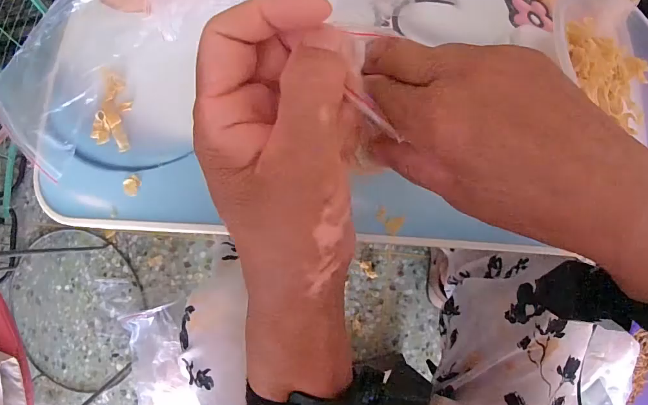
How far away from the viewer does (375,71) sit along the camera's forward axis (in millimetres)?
180

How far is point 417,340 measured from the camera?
808 mm

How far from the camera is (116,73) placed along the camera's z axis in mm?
260

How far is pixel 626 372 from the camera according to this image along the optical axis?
0.461m

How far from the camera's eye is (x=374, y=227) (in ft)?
0.939

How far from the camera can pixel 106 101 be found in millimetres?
252
